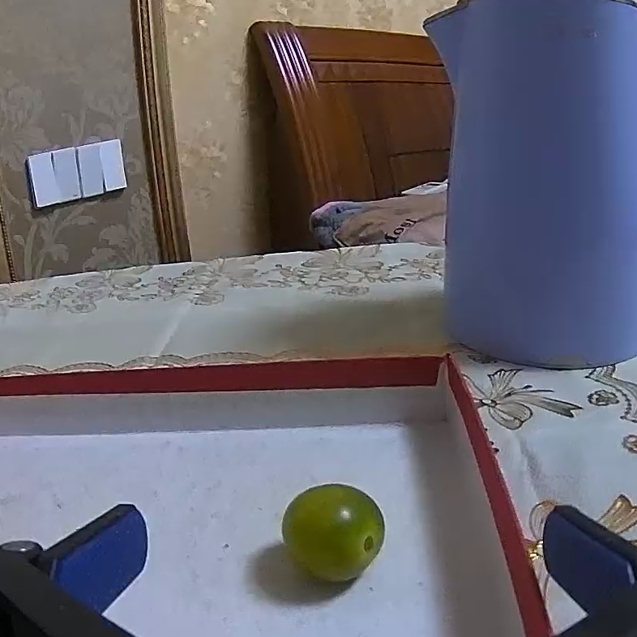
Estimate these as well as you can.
- Which item is bigger in physical size, the green fruit at (332, 532) or the blue kettle?
= blue kettle
- Which side is the blue kettle on compared to the green fruit at (332, 532) in the image, right or left?
= right
- Looking at the blue kettle, would the green fruit at (332, 532) have to come closer to the camera or go farther from it to end up there?
= farther
